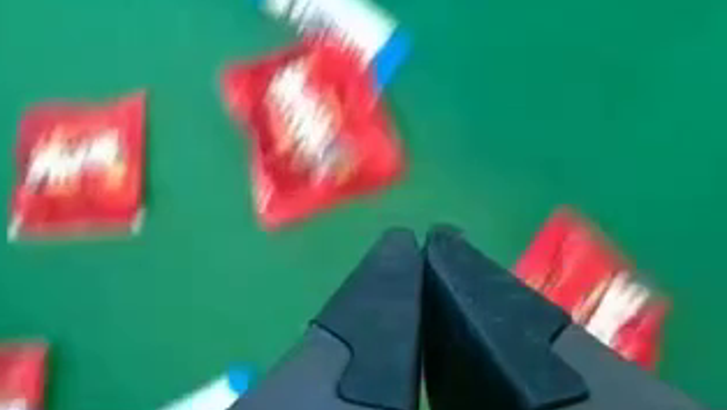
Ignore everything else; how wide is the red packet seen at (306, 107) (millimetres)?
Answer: Roughly 67 mm.
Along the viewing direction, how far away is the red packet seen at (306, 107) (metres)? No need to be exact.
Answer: Roughly 0.36 m.
